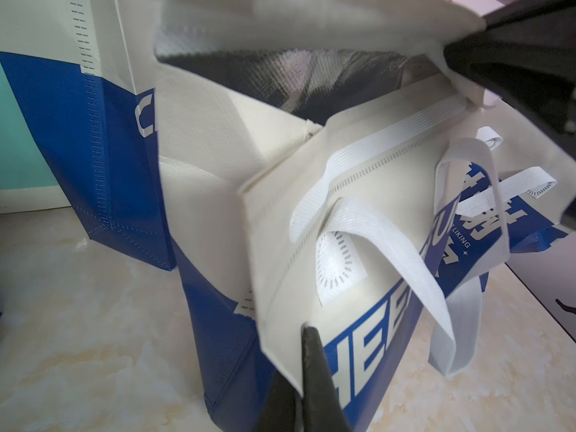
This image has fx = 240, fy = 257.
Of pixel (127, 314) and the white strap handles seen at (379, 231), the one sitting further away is pixel (127, 314).
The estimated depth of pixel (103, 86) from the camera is 175 mm.
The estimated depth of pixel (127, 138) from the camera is 193 mm.
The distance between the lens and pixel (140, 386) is 227 mm.
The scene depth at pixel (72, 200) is 250 mm.
